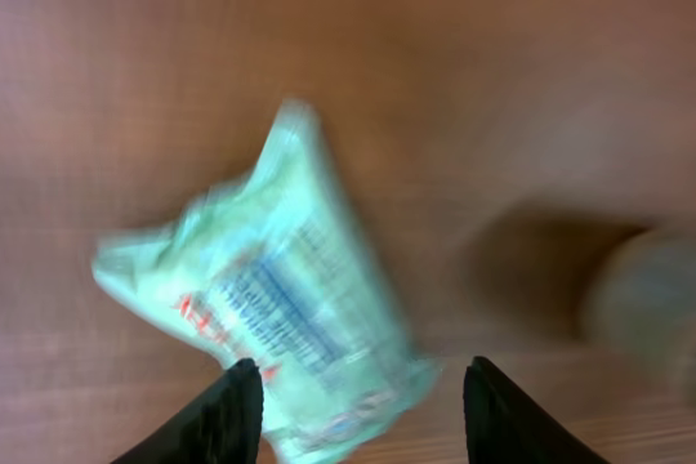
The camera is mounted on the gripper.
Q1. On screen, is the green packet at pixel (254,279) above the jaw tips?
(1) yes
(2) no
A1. 1

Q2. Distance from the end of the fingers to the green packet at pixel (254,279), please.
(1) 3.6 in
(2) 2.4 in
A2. 2

